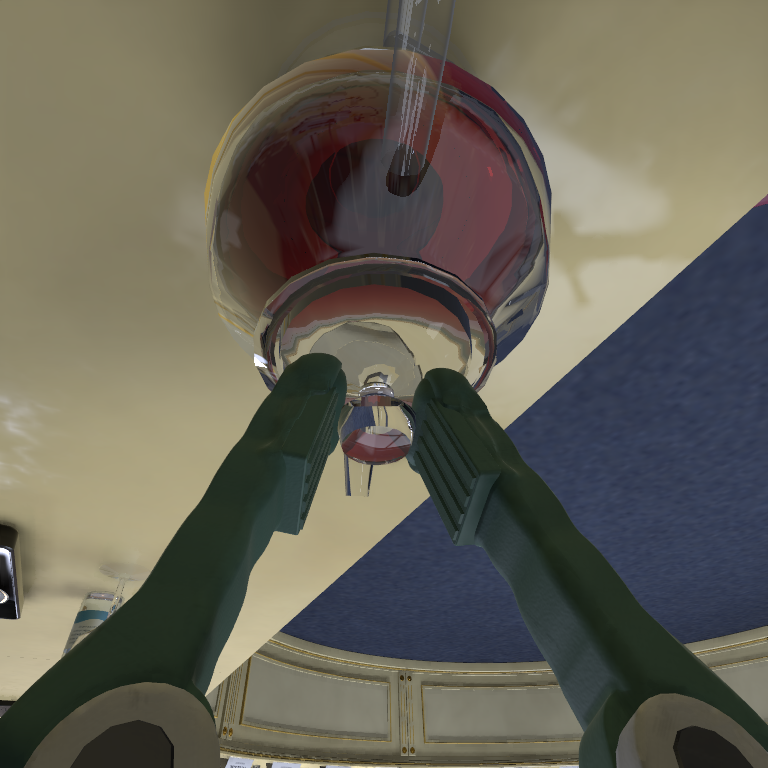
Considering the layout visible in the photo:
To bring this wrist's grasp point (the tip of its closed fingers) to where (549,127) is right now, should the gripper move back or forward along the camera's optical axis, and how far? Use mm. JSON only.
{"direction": "forward", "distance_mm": 105}

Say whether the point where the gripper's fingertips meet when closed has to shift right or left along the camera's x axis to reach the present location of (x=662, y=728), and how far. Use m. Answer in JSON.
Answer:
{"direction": "right", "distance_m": 0.036}

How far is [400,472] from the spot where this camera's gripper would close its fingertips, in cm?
35.9

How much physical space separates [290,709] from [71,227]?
400.3 cm

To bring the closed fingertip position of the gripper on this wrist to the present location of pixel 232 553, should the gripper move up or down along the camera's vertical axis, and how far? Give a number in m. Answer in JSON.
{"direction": "down", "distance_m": 0.019}

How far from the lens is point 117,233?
0.922 ft

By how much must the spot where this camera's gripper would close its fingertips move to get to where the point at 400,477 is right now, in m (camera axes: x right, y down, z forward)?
(0.019, 0.088, 0.356)

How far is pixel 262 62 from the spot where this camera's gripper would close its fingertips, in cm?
17.9

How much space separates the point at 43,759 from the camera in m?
0.046

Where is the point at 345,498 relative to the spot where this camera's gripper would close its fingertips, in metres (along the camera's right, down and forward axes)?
(-0.039, 0.116, 0.387)

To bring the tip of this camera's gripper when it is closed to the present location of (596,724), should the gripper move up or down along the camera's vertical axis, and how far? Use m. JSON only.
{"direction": "down", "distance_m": 0.040}

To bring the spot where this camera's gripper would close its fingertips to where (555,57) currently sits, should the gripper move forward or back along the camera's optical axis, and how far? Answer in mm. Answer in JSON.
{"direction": "forward", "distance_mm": 83}

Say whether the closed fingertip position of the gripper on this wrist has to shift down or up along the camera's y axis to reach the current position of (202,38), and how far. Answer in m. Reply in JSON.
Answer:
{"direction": "up", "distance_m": 0.156}

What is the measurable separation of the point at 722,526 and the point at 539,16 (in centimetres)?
280.1

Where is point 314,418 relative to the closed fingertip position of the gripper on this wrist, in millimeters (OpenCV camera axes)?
(-13, 1, -29)

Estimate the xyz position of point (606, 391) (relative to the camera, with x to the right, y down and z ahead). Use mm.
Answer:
(721, 24, 1582)

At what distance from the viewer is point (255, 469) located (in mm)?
90

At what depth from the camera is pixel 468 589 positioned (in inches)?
117.51

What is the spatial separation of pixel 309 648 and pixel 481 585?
1.677 meters

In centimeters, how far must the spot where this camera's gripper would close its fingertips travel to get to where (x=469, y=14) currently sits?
18.2
